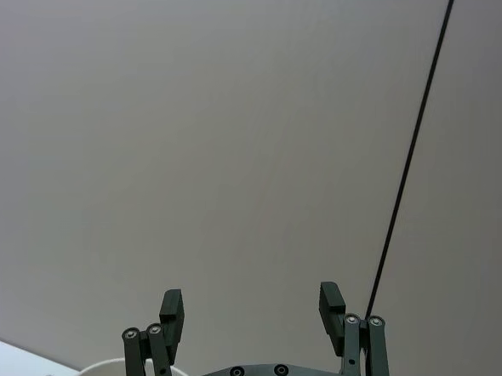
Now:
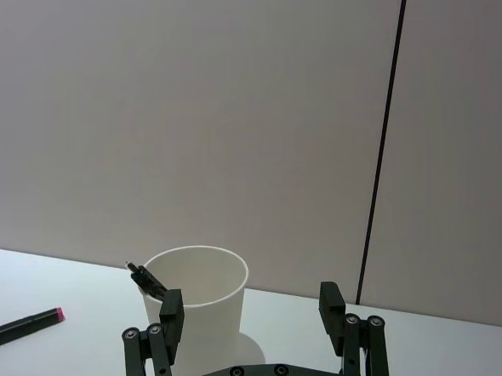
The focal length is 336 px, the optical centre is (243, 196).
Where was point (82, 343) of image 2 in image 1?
out of view
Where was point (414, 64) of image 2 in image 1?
[425, 200]
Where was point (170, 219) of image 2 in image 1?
[127, 310]
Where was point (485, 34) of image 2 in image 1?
[497, 187]
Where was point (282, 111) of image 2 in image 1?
[281, 217]
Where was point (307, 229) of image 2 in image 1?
[284, 356]
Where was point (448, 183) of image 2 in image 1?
[451, 336]
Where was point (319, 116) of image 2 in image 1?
[319, 232]
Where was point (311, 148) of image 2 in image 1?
[305, 264]
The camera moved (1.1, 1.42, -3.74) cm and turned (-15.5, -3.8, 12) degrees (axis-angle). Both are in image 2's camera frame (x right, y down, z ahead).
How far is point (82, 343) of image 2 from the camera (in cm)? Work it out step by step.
Match in image 1: out of view, so can't triangulate
Depth by eye ~ 35.5 cm
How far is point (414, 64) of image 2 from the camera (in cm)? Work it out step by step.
Match in image 1: (425, 200)
Lens distortion: small
Corrected for the turn = (425, 200) rotated by (15.5, 3.8, -12) degrees = (452, 61)
Parallax in x = 452 - 414 = 38 px
Pixels from centre = 452 - 243 = 209 px
Depth = (focal length * move right - pixels from centre * move ahead) / parallax = (336 * 1.1 - 209 * (-3.74)) / 38 = (369.6 - (-781.66)) / 38 = 1151.26 / 38 = 30.3 cm
